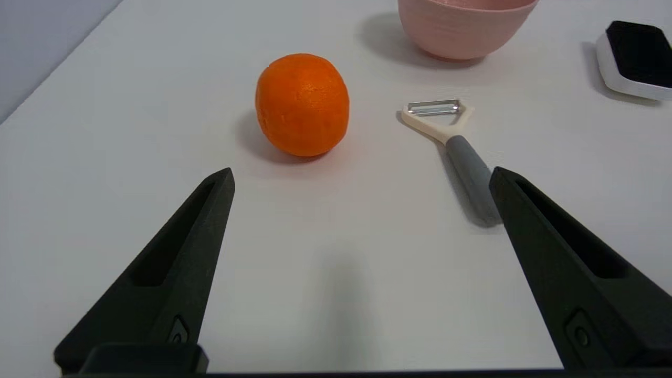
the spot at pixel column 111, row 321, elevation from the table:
13.8 centimeters
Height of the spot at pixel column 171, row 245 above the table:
12.9 centimeters
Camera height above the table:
20.5 centimeters
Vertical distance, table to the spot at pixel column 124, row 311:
13.7 centimeters
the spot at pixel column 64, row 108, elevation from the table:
0.0 centimeters
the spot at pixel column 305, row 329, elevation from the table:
0.0 centimeters
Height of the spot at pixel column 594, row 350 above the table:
12.9 centimeters
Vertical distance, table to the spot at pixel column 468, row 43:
3.9 centimeters
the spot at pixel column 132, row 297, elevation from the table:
13.6 centimeters
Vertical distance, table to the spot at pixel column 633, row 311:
14.0 centimeters
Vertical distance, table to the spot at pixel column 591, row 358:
12.7 centimeters
